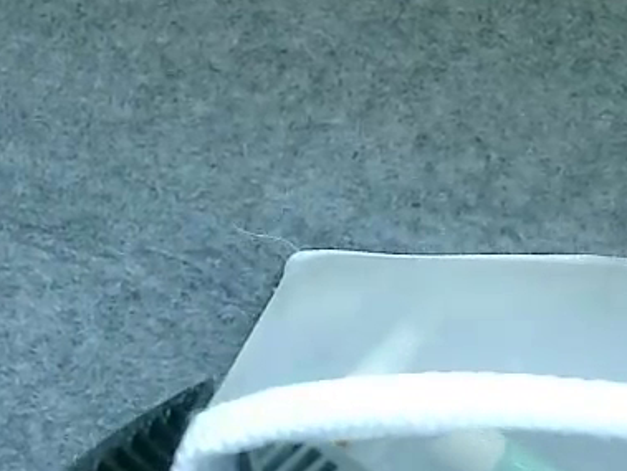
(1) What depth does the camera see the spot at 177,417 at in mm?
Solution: 117 mm
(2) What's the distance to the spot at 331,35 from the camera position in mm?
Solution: 301 mm
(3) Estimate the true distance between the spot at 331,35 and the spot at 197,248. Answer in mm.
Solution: 99 mm
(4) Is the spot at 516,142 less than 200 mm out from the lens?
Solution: No
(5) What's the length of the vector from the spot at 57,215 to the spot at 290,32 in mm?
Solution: 115 mm
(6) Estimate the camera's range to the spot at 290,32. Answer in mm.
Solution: 299 mm
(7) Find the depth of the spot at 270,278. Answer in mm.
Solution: 279 mm
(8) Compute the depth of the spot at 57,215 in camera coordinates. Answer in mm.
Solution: 275 mm
